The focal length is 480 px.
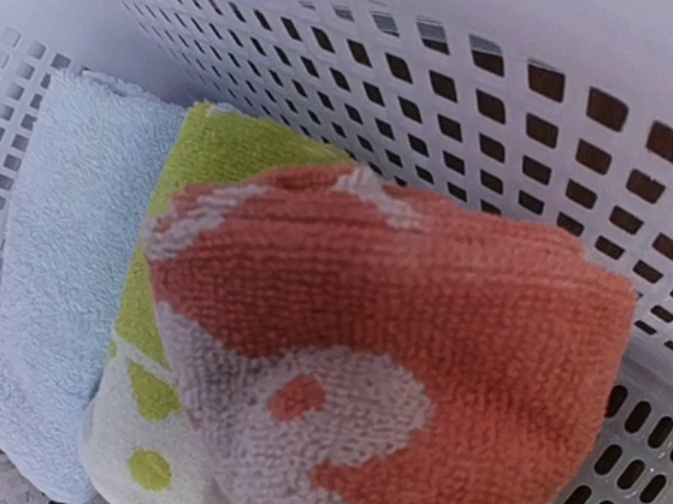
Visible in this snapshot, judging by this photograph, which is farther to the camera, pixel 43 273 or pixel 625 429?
pixel 43 273

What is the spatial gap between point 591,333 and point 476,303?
0.064 feet

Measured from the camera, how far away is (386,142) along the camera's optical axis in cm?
12.6

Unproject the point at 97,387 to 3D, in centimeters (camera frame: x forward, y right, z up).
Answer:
(14.9, -8.4, -4.7)

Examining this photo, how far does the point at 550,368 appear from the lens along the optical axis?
0.216ft

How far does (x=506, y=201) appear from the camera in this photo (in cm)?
10.6

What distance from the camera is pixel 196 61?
0.556 ft

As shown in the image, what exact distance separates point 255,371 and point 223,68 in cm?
12.0

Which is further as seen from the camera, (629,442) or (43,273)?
(43,273)

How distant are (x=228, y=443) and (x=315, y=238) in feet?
0.125

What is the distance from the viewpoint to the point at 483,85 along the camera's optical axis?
0.078m

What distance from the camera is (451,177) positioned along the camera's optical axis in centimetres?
11.8

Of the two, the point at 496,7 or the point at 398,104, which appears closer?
the point at 496,7

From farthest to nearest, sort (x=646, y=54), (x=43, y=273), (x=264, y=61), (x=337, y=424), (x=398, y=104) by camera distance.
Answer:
(x=43, y=273)
(x=264, y=61)
(x=398, y=104)
(x=337, y=424)
(x=646, y=54)

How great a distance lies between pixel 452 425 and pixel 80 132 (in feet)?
0.524

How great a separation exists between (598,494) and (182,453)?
0.121 m

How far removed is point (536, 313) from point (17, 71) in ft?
0.686

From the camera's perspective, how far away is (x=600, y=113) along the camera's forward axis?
0.062 m

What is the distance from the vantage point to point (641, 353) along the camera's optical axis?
4.49 inches

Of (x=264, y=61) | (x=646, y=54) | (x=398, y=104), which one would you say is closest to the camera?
(x=646, y=54)

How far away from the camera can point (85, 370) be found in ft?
0.490

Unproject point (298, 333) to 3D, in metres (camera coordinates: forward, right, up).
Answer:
(0.077, -0.006, -0.013)

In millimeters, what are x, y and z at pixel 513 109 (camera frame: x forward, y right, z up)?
(77, 31, 25)
